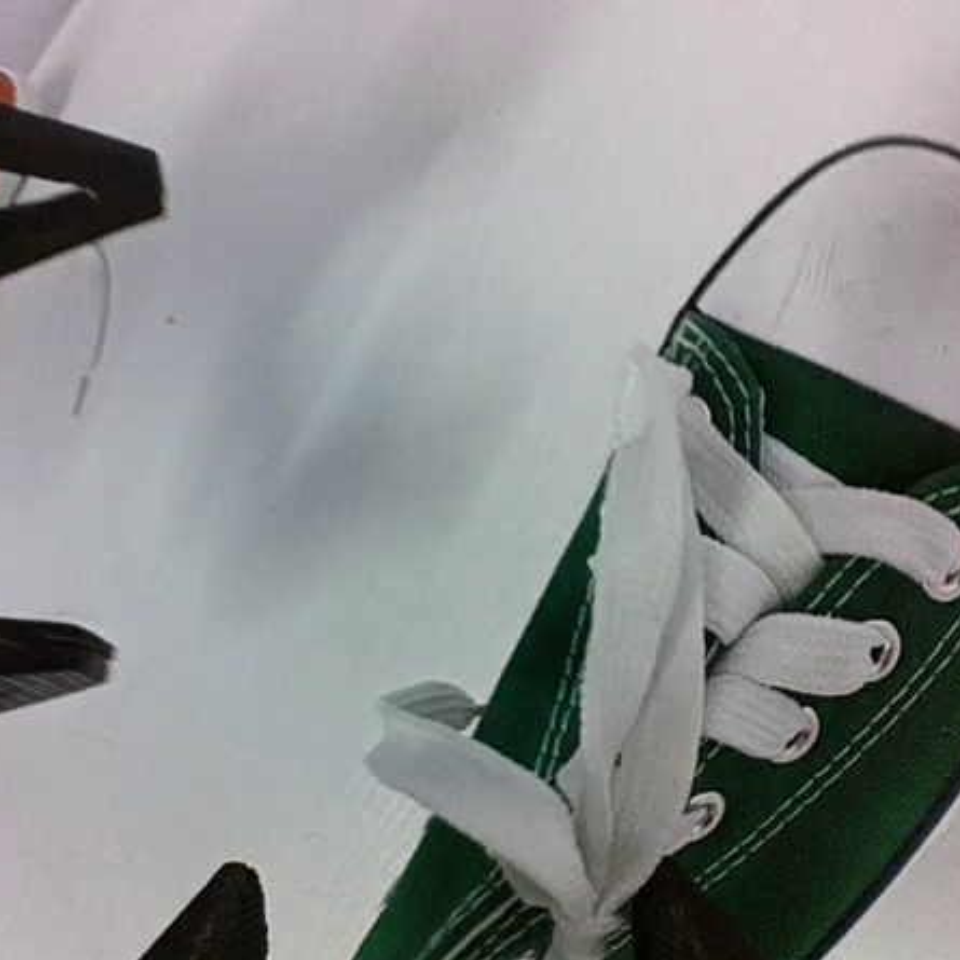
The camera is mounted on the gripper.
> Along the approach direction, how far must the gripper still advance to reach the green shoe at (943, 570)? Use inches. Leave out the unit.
1.6
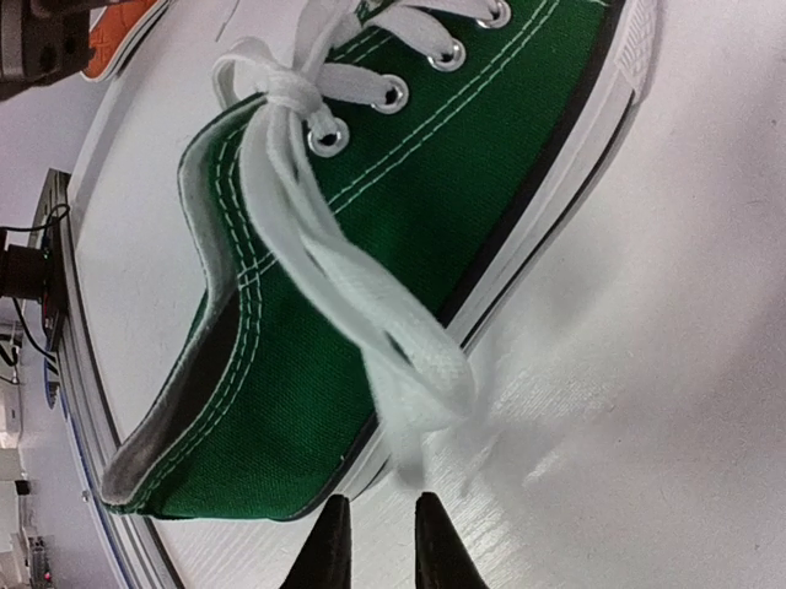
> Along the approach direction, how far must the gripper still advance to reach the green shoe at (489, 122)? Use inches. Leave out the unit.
1.5
